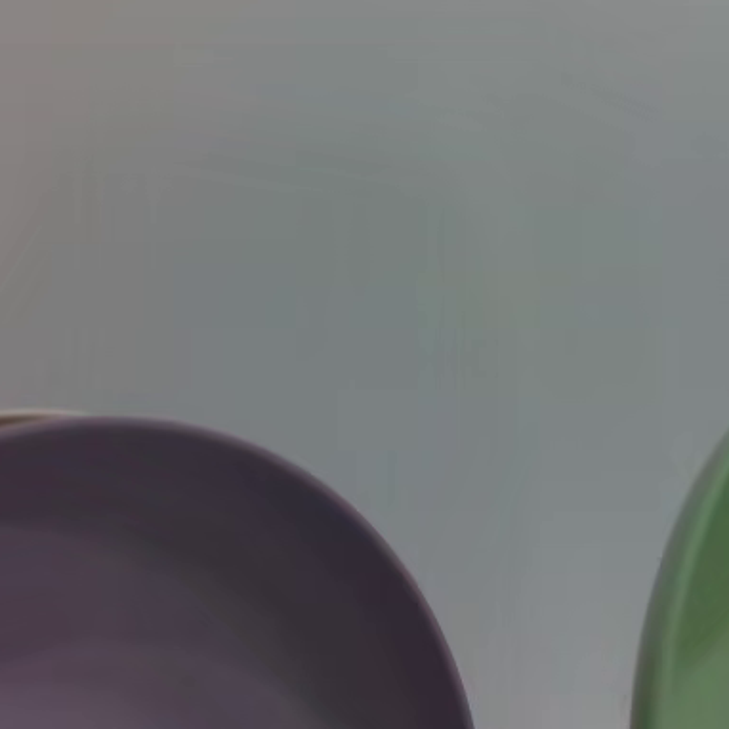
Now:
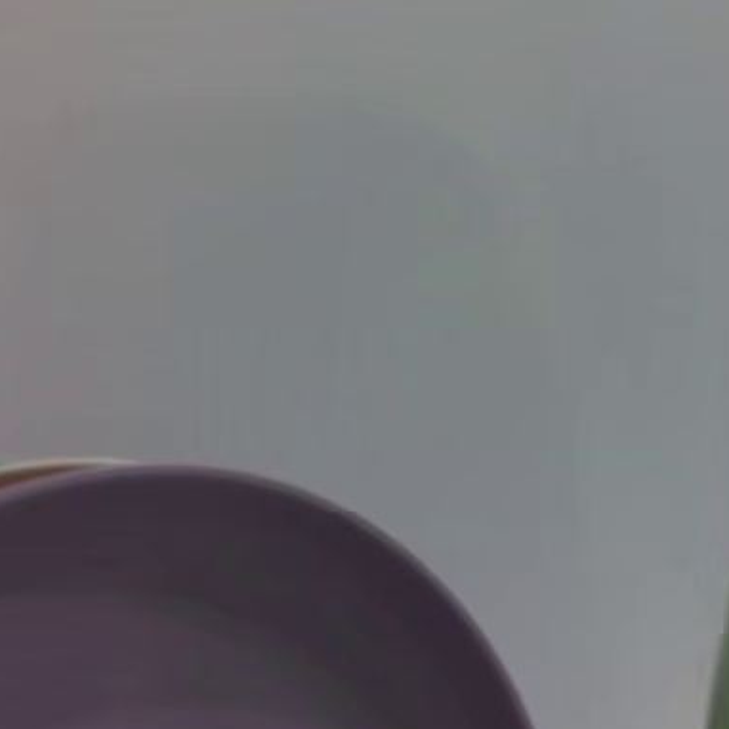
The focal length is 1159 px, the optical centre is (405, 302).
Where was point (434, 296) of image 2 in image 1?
[410, 319]
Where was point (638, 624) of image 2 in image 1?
[569, 653]
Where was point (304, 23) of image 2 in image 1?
[317, 52]
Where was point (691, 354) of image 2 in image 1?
[644, 400]
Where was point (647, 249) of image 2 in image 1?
[613, 297]
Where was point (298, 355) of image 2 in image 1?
[277, 360]
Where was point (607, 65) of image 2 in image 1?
[592, 123]
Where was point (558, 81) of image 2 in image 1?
[545, 132]
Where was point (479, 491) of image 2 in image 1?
[433, 508]
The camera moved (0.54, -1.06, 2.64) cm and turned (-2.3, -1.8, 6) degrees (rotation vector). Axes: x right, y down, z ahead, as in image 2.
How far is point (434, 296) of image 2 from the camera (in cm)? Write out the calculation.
In image 1: (410, 319)
Lens distortion: small
Corrected for the turn = (410, 319) rotated by (2.3, 1.8, -6) degrees = (446, 270)
Disparity in y = 270 - 296 = -26 px
Pixels from centre = 270 - 302 = -32 px
Depth = (focal length · move down - pixels from centre · move ahead) / disparity = (1159 · (-1.06) - (-32) · 2.64) / (-26) = (-1228.54 - (-84.48)) / (-26) = -1144.06 / (-26) = 44.0 cm
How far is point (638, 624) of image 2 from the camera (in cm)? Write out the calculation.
In image 1: (569, 653)
Lens distortion: small
Corrected for the turn = (569, 653) rotated by (2.3, 1.8, -6) degrees = (638, 584)
Disparity in y = 584 - 624 = -40 px
Pixels from centre = 584 - 302 = 282 px
Depth = (focal length · move down - pixels from centre · move ahead) / disparity = (1159 · (-1.06) - 282 · 2.64) / (-40) = (-1228.54 - 744.48) / (-40) = -1973.02 / (-40) = 49.3 cm
